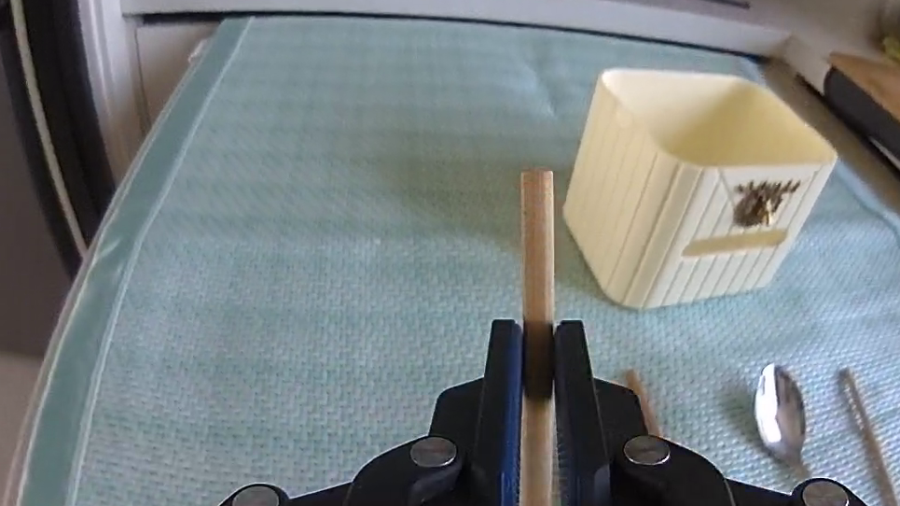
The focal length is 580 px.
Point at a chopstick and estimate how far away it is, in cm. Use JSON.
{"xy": [844, 375], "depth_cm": 37.3}
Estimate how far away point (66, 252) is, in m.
0.750
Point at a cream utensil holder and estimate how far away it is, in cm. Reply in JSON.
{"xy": [699, 177], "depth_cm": 33.0}
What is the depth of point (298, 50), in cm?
62.2
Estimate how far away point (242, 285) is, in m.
0.347
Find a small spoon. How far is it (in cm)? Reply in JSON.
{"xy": [777, 397], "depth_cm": 32.6}
